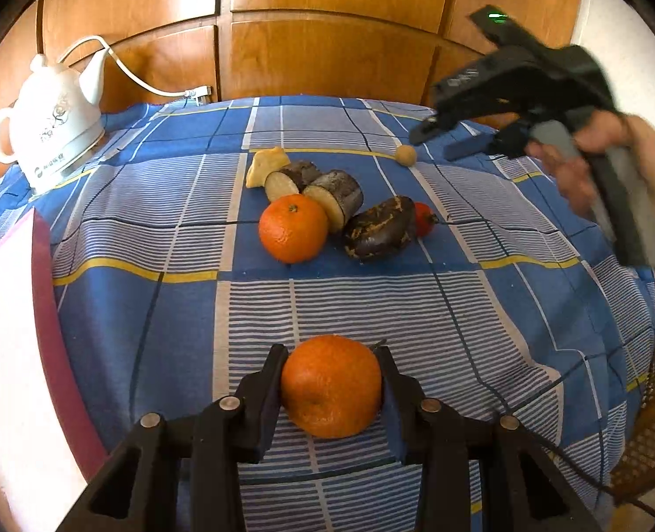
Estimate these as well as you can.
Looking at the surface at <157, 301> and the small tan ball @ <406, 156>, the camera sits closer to the surface at <157, 301>.
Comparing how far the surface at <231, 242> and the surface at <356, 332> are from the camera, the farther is the surface at <231, 242>.
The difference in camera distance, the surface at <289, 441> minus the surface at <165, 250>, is -0.060 meters.
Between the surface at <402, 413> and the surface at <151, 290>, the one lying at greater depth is the surface at <151, 290>.
